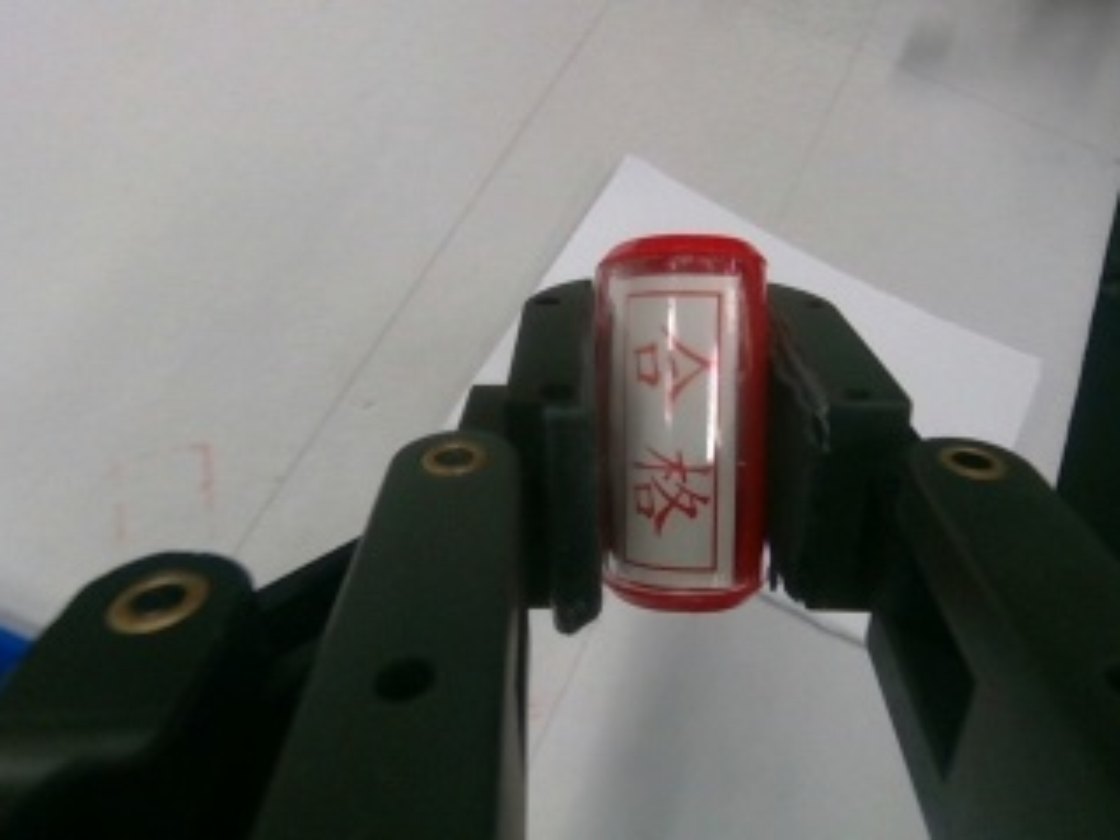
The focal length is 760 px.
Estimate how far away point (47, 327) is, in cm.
21.4
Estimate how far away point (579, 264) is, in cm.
23.6
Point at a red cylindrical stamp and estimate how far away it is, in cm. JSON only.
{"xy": [677, 313], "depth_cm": 9.5}
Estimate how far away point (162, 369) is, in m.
0.21
